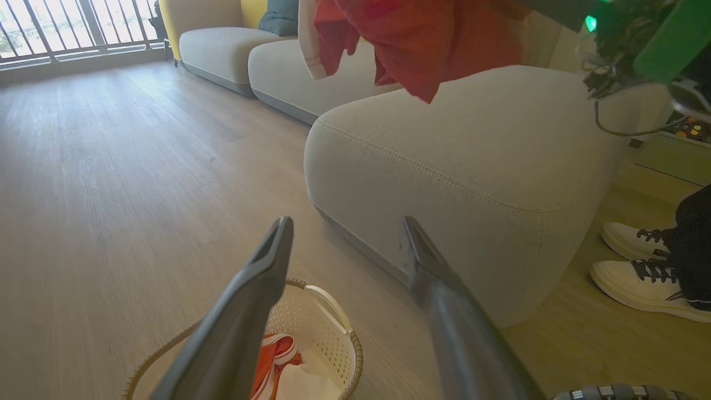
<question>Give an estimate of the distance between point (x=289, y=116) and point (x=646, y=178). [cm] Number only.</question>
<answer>175.7</answer>
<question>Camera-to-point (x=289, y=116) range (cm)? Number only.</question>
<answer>154.6</answer>
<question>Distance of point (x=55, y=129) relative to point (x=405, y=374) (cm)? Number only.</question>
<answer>199.6</answer>
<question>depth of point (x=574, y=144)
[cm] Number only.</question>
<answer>48.8</answer>
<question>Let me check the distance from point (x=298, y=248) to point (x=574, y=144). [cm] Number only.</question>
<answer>66.6</answer>
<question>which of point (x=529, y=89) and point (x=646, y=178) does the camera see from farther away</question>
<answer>point (x=646, y=178)</answer>
